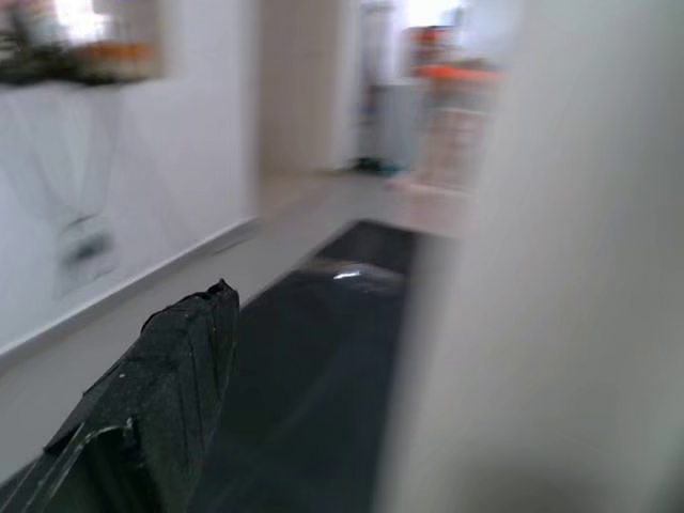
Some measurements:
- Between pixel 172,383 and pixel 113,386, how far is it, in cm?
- approximately 1 centimetre
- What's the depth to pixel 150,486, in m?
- approximately 0.06 metres
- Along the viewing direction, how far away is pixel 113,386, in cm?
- approximately 7 centimetres
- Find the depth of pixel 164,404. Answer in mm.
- approximately 67 millimetres
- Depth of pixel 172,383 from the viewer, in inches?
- approximately 3 inches
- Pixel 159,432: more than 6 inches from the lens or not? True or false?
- false
